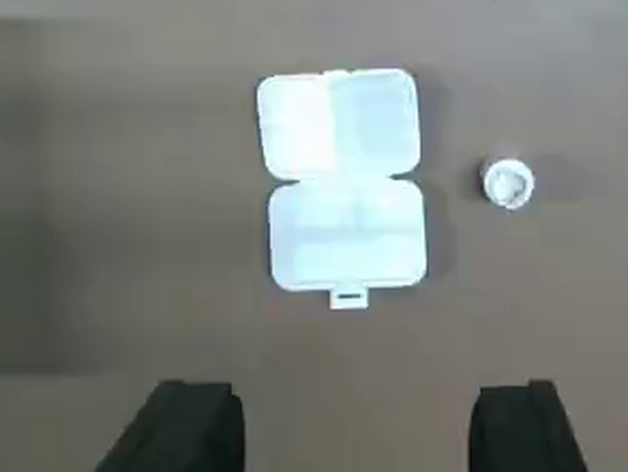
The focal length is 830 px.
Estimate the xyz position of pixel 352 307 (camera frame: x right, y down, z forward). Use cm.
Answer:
(3.0, 5.3, 62.6)

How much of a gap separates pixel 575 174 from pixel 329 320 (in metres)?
0.21

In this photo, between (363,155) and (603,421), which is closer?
(363,155)

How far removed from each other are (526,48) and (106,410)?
41.9 centimetres

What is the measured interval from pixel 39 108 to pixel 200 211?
0.449 feet

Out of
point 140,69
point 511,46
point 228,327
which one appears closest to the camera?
point 511,46

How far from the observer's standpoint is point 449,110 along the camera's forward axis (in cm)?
57.9

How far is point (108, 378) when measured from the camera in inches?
26.22

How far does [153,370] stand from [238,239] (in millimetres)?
124

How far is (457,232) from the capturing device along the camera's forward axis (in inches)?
23.67

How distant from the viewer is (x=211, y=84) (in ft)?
1.96

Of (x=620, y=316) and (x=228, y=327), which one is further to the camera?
(x=228, y=327)

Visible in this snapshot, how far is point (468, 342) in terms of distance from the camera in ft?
2.04

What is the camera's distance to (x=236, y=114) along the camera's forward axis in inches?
23.61

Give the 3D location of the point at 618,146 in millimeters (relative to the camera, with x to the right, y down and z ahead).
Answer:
(217, -63, 569)

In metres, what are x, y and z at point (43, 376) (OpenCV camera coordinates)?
(-0.204, 0.105, 0.672)

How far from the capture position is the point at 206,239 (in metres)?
0.63

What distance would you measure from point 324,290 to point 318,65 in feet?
0.55

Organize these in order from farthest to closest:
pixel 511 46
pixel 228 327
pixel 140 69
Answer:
pixel 228 327
pixel 140 69
pixel 511 46

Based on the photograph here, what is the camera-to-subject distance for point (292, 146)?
58.6 cm

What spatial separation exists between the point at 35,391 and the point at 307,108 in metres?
0.31

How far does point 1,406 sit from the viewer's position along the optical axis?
26.90 inches
